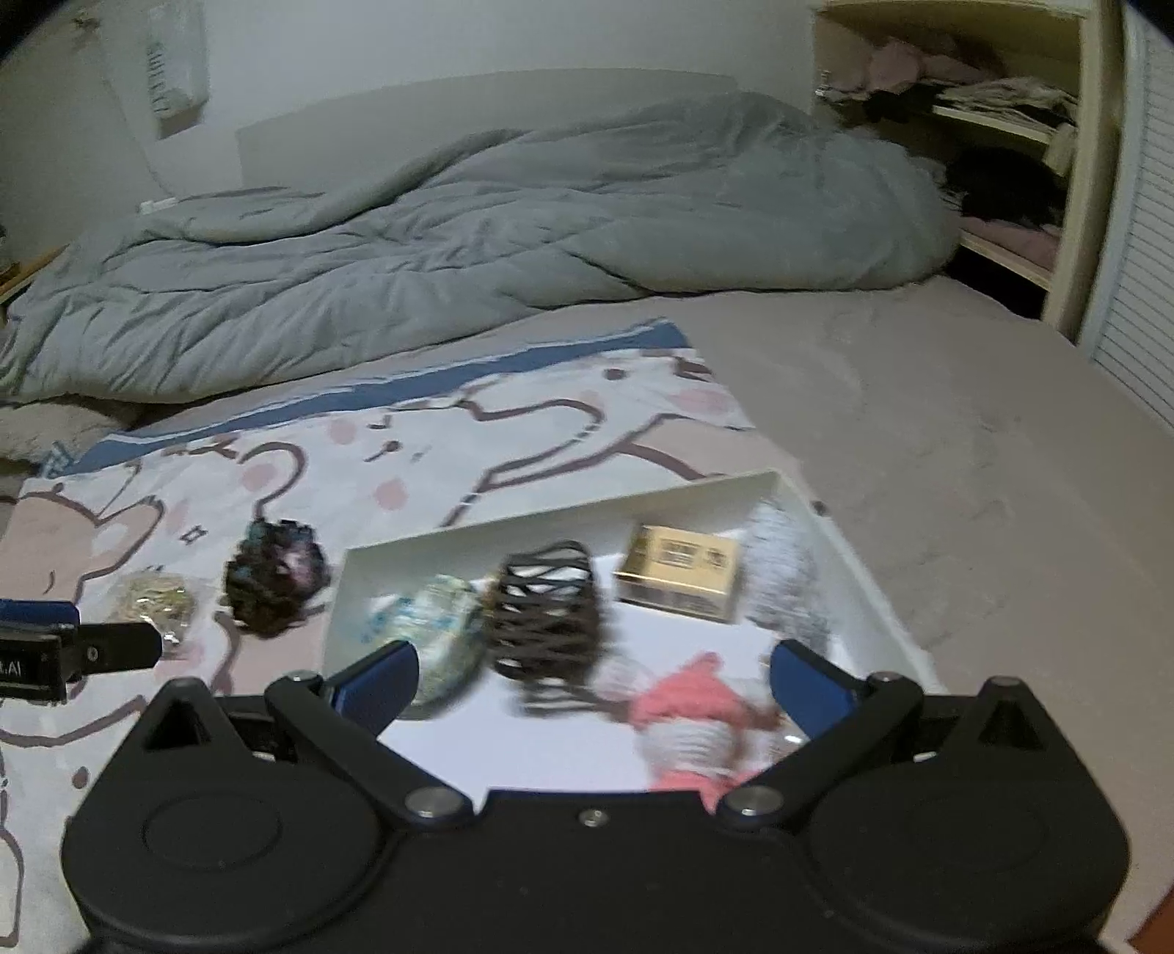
Relative to the yellow box at [679, 571], which way is the white tray at [483, 743] in the photo: right or left?
left
From this view, does the yellow box at [679, 571] appear narrower than 130 mm?
yep
As seen in the frame, should the yellow box at [679, 571] be carried up or down to reach the white tray at [483, 743]?
down
